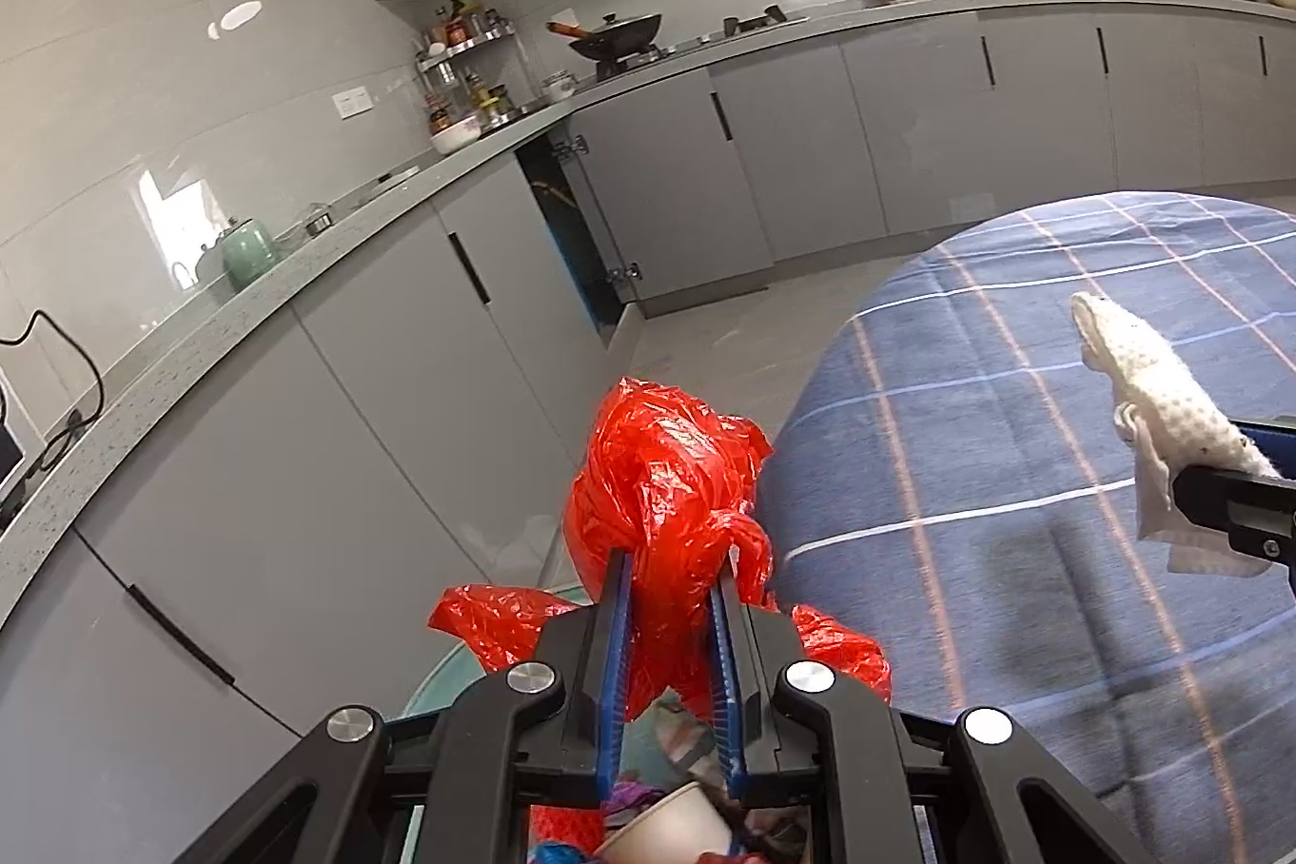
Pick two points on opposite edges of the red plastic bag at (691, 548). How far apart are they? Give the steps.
True span ≈ 4.3 cm
Opposite edges: (569, 548), (770, 548)
Apparent span = 770 - 569 = 201 px
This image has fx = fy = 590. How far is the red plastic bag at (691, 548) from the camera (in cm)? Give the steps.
Depth = focal length * true span / apparent span = 590 * 4.3 / 201 = 12.6 cm
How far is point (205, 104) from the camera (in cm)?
92.9
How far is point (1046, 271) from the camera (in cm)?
34.0
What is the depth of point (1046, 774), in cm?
5.3
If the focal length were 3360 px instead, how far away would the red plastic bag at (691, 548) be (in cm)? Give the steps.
Depth = focal length * true span / apparent span = 3360 * 4.3 / 201 = 71.9 cm
